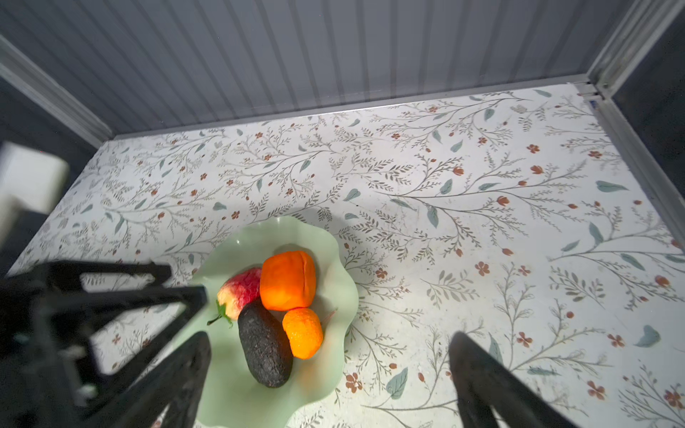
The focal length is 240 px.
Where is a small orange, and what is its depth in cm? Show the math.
Location: (300, 320)
Endpoints: (288, 338), (321, 326)
Apparent span = sqrt((321 - 288)^2 + (338 - 326)^2) = 35 px
Real span ≈ 3.8 cm
Depth = focal length * real span / apparent span = 240 * 3.8 / 35 = 26.1 cm
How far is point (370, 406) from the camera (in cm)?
26.5
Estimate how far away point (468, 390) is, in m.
0.08
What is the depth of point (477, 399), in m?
0.08
